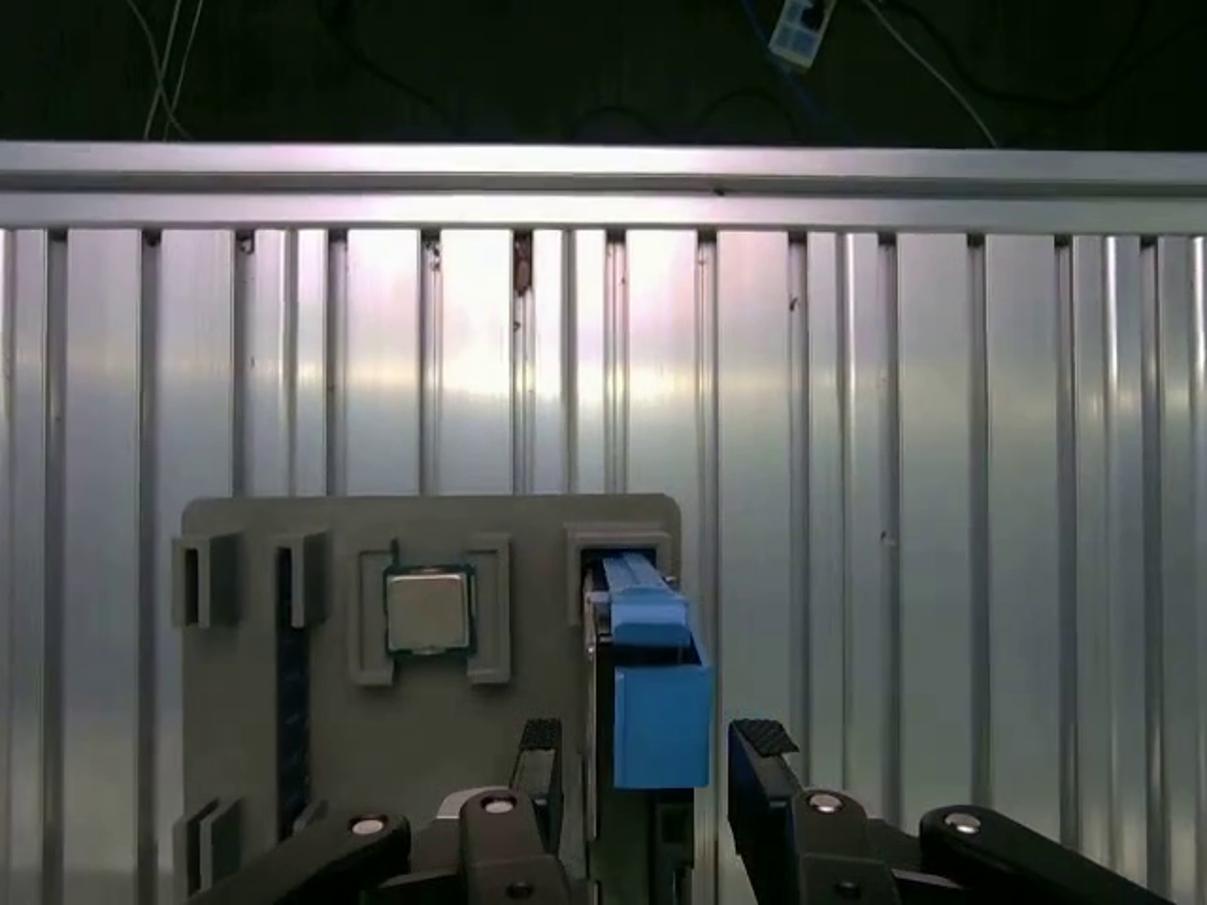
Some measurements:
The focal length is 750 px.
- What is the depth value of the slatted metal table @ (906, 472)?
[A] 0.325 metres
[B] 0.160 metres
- A
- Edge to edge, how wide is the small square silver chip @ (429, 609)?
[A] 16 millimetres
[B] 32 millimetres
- B
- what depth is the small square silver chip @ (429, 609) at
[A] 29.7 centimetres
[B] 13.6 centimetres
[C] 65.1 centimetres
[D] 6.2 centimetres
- A
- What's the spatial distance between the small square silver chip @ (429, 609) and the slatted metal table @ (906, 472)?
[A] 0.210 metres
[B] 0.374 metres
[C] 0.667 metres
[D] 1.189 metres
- A
